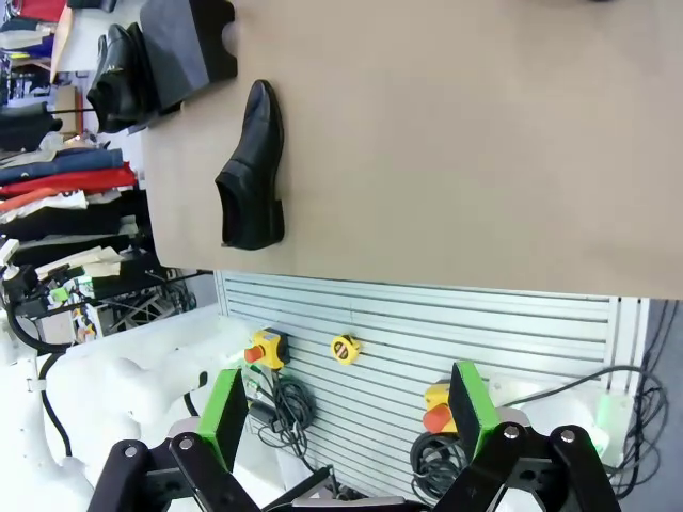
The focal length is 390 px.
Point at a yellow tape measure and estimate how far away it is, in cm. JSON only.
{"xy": [345, 347], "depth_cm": 77.5}
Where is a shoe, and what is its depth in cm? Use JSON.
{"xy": [252, 210], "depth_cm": 57.0}
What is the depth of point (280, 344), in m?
0.913
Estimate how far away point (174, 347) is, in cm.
200.7
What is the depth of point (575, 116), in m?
0.317
